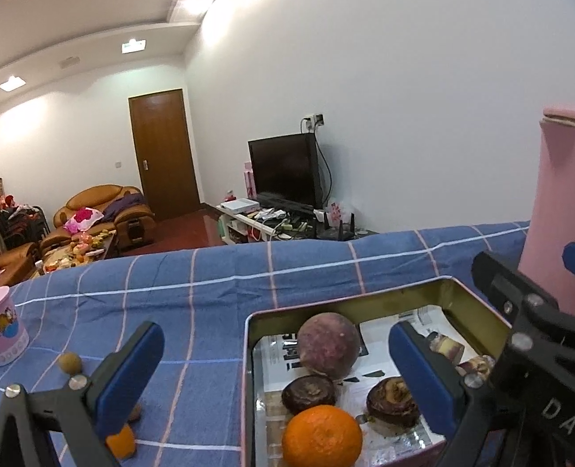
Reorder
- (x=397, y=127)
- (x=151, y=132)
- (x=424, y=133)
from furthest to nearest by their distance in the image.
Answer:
(x=151, y=132)
(x=397, y=127)
(x=424, y=133)

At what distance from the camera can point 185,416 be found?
0.541 feet

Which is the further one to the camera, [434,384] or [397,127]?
[397,127]

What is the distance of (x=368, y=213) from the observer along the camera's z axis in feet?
4.688

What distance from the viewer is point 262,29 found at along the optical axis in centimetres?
173.3

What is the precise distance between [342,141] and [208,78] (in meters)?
2.444

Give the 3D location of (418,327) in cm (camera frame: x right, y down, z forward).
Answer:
(12.9, 9.0, 23.3)

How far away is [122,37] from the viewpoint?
241.1cm

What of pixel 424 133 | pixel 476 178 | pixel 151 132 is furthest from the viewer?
pixel 151 132

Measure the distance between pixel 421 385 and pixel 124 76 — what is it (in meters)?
4.801

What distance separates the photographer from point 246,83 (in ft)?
7.193

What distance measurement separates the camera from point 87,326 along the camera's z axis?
259 mm

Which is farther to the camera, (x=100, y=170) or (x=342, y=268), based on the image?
(x=100, y=170)

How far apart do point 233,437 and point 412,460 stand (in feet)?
0.401

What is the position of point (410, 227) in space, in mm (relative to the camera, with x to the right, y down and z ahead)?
(588, -33, 1209)

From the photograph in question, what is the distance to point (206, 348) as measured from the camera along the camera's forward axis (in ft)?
0.786

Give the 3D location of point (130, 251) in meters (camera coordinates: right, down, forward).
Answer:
(-1.852, 0.196, 2.829)

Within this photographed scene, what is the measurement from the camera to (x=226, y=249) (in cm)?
31.1

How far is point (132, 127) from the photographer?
3493 millimetres

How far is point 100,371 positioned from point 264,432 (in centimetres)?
13.7

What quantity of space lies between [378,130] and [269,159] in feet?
2.855

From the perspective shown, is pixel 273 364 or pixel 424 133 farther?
pixel 424 133

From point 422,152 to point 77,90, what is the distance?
458.2 centimetres
